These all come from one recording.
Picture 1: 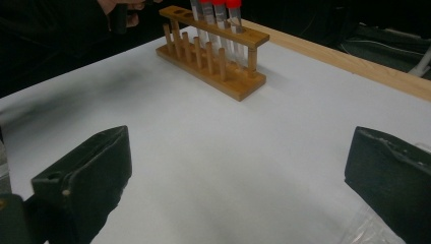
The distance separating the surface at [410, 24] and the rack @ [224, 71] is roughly 204.9 cm.
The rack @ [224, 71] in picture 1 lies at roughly 35.2 cm from the camera.
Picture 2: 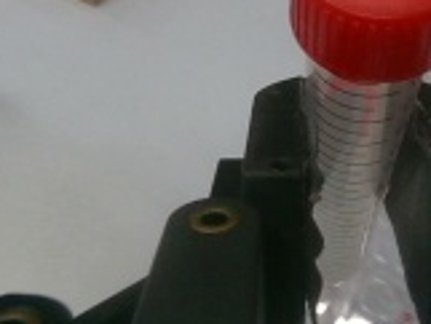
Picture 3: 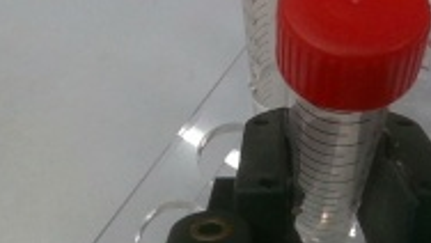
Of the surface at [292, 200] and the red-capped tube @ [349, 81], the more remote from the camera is the surface at [292, 200].
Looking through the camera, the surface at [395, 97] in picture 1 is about 33.1 cm away.
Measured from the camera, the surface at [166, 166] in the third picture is 11.9 cm away.
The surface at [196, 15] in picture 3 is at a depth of 24.7 cm.
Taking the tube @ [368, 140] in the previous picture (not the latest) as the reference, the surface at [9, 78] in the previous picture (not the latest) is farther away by 26.7 cm.
